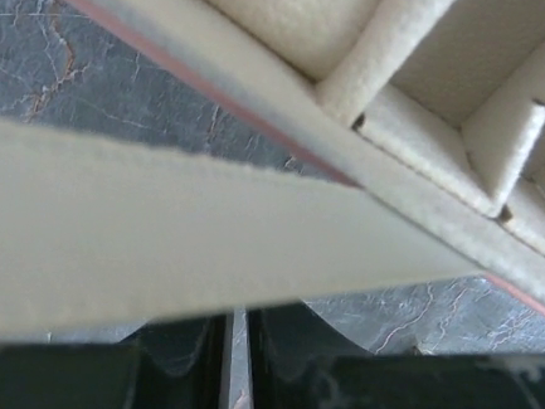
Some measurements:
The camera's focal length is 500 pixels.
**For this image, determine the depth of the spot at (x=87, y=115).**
The estimated depth of the spot at (x=87, y=115) from the camera is 13.0cm.

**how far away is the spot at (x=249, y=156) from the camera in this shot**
The depth of the spot at (x=249, y=156) is 13.6cm.

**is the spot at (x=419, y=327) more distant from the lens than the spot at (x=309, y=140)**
Yes.

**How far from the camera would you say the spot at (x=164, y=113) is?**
The camera depth at the spot at (x=164, y=113) is 13.0cm.

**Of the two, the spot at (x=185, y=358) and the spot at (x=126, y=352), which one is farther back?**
Comparing the spot at (x=185, y=358) with the spot at (x=126, y=352), the object at greater depth is the spot at (x=185, y=358).

